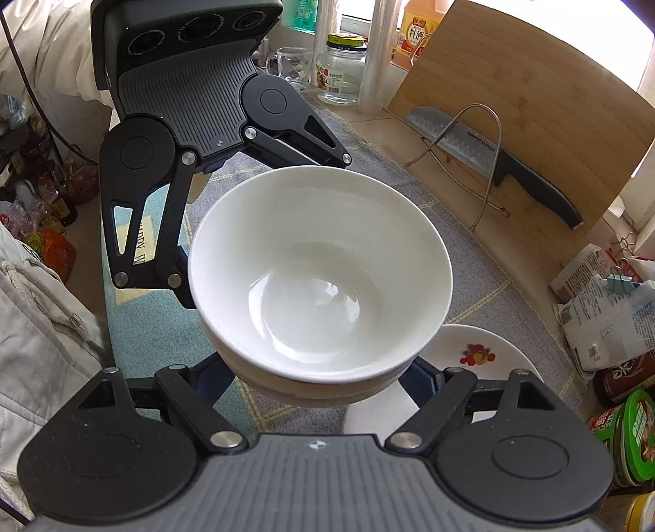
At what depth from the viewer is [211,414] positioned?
6.6 centimetres

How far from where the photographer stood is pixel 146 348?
9.34 inches

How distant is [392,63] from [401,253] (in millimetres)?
557

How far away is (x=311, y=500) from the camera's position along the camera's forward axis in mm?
39

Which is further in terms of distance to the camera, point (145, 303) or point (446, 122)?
point (446, 122)

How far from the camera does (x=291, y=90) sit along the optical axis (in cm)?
15.5

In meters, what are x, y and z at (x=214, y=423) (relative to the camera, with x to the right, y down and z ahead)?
(-0.024, 0.033, 0.062)

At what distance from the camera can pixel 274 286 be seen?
0.473ft

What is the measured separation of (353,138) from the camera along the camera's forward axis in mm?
456

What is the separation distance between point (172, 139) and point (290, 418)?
0.674ft

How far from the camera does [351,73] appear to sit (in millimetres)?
495

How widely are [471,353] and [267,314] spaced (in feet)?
0.598

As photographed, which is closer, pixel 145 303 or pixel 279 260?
pixel 279 260

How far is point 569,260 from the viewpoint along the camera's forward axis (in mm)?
262

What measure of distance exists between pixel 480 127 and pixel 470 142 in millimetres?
26

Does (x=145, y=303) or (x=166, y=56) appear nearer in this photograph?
(x=166, y=56)

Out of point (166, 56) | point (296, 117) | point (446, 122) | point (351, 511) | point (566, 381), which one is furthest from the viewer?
point (446, 122)

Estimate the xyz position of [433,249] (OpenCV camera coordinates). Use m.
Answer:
(0.049, -0.013, 0.121)

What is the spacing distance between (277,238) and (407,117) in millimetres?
384

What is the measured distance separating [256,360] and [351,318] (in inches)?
2.62

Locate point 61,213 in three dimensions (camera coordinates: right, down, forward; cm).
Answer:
(-153.5, -40.5, 131.3)

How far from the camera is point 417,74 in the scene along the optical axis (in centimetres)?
37.6

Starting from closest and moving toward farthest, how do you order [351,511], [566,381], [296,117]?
[351,511] → [296,117] → [566,381]
